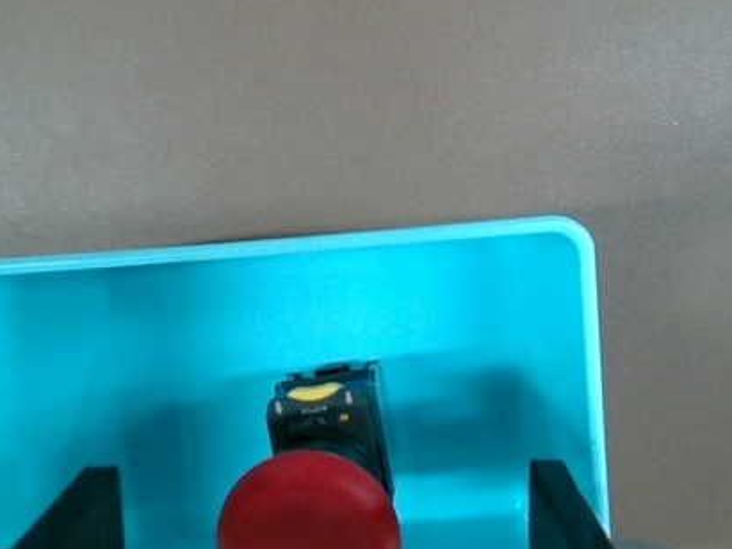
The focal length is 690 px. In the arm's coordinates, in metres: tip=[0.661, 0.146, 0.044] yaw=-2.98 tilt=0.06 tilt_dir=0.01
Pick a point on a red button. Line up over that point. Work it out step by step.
Red button: at (309, 544)
Where the gripper would land: (329, 479)
Error right in the picture ~ 0.000 m
Error up in the picture ~ -0.002 m
Picture right, in the arm's axes = (cos(yaw), sin(yaw)) = (cos(-2.98), sin(-2.98)) = (-0.987, -0.161)
Picture up, in the arm's axes = (-sin(yaw), cos(yaw)) = (0.161, -0.987)
Move = error right * picture right + error up * picture up = 0.000 * (-0.987, -0.161) + (-0.002) * (0.161, -0.987) = (0.000, 0.002) m
Goal = tip + move = (0.661, 0.146) + (0.000, 0.002) = (0.661, 0.148) m
Length of the move = sqrt(0.000**2 + 0.002**2) = 0.002 m
Lined up before the move (within 0.02 m)? 0.002 < 0.02, so yes
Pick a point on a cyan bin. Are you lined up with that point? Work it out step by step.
Cyan bin: at (243, 302)
Where the gripper would land: (329, 479)
Error right in the picture ~ -0.032 m
Error up in the picture ~ 0.033 m
Picture right, in the arm's axes = (cos(yaw), sin(yaw)) = (cos(-2.98), sin(-2.98)) = (-0.987, -0.161)
Picture up, in the arm's axes = (-sin(yaw), cos(yaw)) = (0.161, -0.987)
Move = error right * picture right + error up * picture up = -0.032 * (-0.987, -0.161) + 0.033 * (0.161, -0.987) = (0.037, -0.027) m
Goal = tip + move = (0.661, 0.146) + (0.037, -0.027) = (0.698, 0.119) m
Length of the move = sqrt(0.037**2 + (-0.027)**2) = 0.046 m
Lined up (within 0.02 m)? 0.046 >= 0.02, so no
